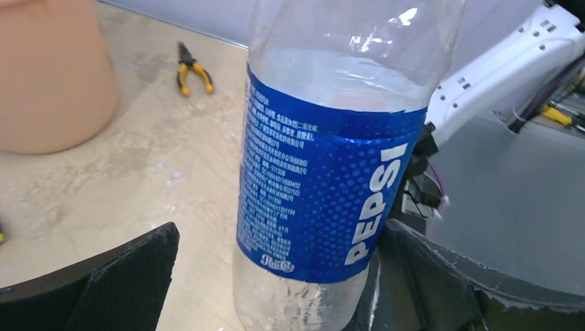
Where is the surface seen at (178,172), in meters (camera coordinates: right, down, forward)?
(-0.173, 0.011, 0.505)

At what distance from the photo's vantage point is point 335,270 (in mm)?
117

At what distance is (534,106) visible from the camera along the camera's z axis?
63.7 centimetres

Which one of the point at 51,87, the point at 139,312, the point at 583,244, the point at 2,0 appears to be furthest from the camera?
the point at 583,244

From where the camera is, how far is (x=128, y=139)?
0.527m

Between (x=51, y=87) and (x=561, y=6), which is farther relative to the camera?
(x=51, y=87)

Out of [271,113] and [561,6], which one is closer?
[271,113]

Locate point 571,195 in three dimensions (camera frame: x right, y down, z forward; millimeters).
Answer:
(515, 56, 592)

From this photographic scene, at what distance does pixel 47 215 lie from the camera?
43.5 cm

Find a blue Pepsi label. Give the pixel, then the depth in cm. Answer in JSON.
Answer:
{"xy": [330, 178], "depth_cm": 10.0}

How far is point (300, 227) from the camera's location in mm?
107

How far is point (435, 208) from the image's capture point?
1.723 ft

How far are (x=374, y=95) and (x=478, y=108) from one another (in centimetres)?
38.1

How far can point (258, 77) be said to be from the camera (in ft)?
0.302

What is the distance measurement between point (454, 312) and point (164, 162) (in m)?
0.496

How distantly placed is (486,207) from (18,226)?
2.251 feet

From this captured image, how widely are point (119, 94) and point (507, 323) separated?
2.043ft

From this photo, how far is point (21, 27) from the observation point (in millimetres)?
346
